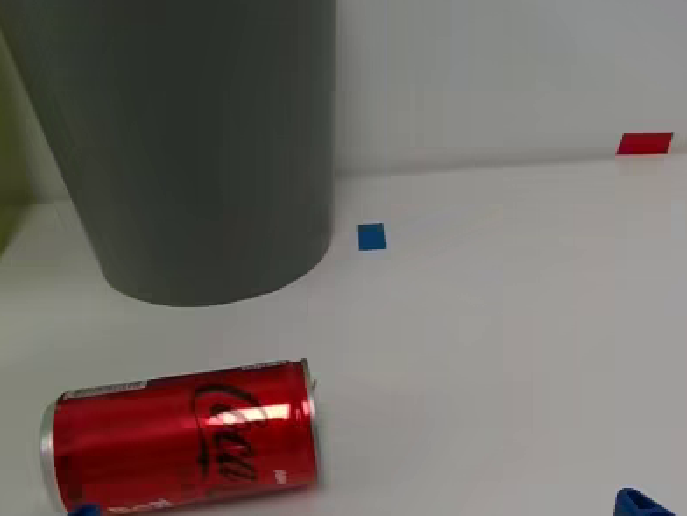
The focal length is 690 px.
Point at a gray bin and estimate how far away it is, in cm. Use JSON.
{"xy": [177, 64], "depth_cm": 32.8}
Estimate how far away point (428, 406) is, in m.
0.334
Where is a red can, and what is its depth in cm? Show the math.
Location: (181, 434)
Edge pixels: (42, 461), (316, 422)
Span in the image = sqrt((316 - 42)^2 + (461 - 422)^2) = 277 px
Actual span ≈ 10.3 cm
Distance from the camera = focal length * actual span / span in the image = 690 * 10.3 / 277 = 25.7 cm
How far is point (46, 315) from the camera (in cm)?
41.4
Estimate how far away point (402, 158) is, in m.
0.558
